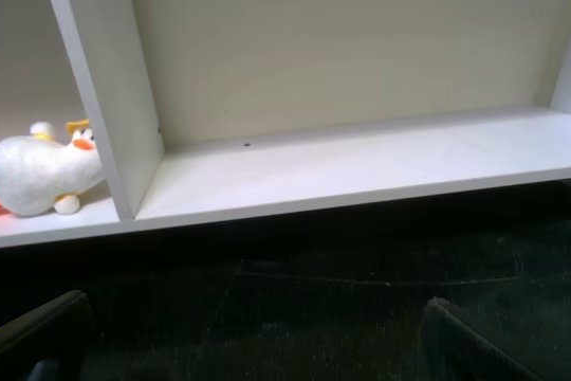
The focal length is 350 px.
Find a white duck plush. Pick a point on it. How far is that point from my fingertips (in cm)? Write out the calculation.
Where the fingertips would meet: pixel (257, 300), depth ≈ 9.9 cm
White duck plush: pixel (37, 175), depth ≈ 31.4 cm
Forward = object depth - fingertip depth = 31.4 - 9.9 = 21.5 cm
Right of the fingertips ≈ -20.0 cm
Down from the fingertips ≈ -4.8 cm
Straight-line distance = √(forward² + right² + down²) = √(21.5² + (-20.0)² + (-4.8)²) = 29.8 cm
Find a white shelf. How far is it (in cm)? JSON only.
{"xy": [364, 159], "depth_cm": 37.7}
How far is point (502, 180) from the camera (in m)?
0.318
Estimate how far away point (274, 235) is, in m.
0.426
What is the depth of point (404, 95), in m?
0.475
